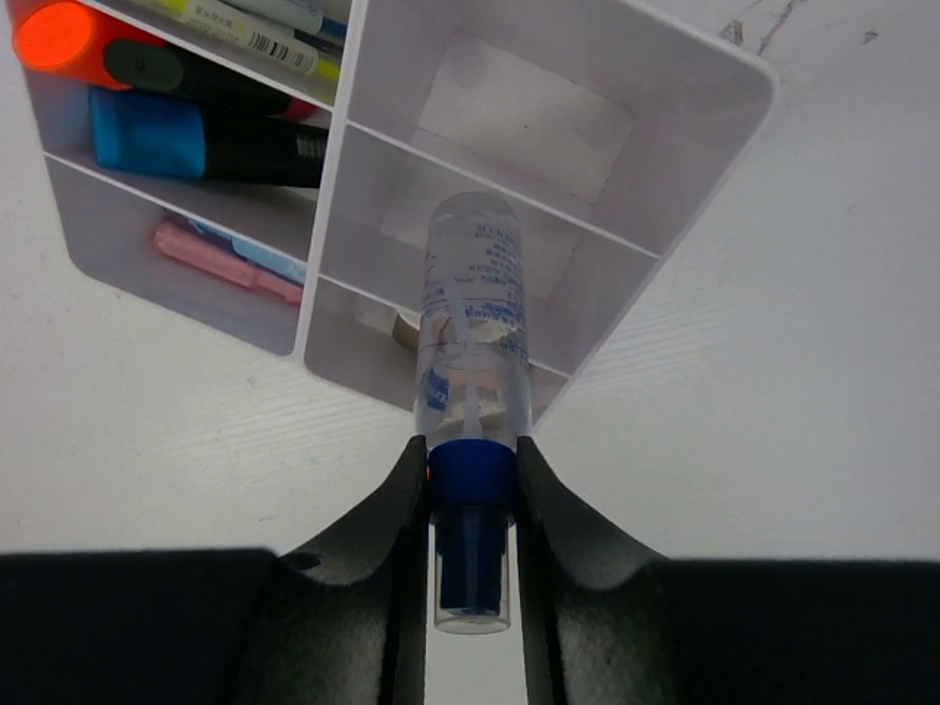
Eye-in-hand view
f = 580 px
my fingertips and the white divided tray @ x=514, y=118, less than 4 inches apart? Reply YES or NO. NO
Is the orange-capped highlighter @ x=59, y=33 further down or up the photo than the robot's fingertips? up
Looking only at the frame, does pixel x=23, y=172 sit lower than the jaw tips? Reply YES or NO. NO
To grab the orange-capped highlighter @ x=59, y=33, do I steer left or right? left
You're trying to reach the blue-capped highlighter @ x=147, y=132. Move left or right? left
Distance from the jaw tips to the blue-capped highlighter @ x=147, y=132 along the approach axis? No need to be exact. roughly 4 inches
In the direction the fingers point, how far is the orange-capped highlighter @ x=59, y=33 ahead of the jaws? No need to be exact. roughly 3 inches
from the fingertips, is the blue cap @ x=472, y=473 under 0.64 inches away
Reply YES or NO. NO
